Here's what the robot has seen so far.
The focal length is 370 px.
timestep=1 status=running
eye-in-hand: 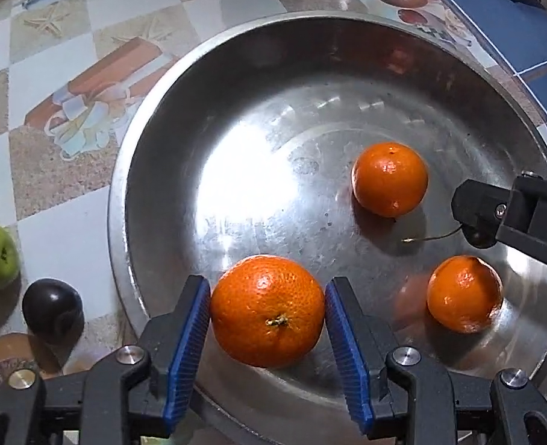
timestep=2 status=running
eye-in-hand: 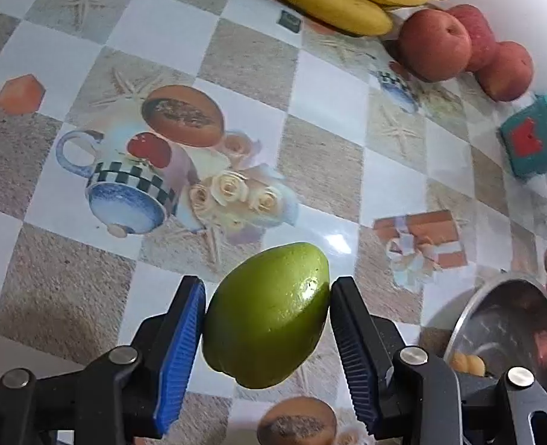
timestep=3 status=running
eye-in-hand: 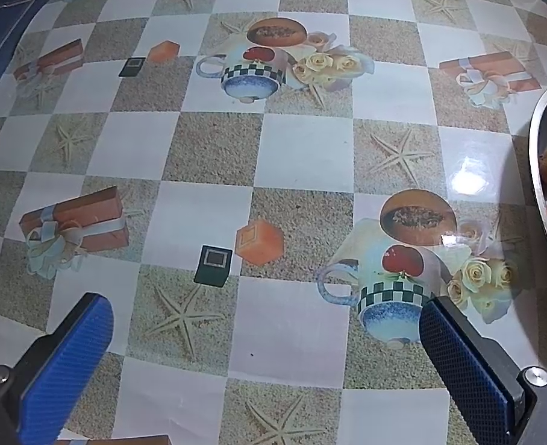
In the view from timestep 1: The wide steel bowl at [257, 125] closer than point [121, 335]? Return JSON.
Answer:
{"result": false}
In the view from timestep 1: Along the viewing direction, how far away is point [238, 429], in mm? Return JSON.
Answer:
{"result_mm": 115}
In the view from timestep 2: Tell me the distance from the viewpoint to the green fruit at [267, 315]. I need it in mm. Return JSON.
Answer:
{"result_mm": 105}
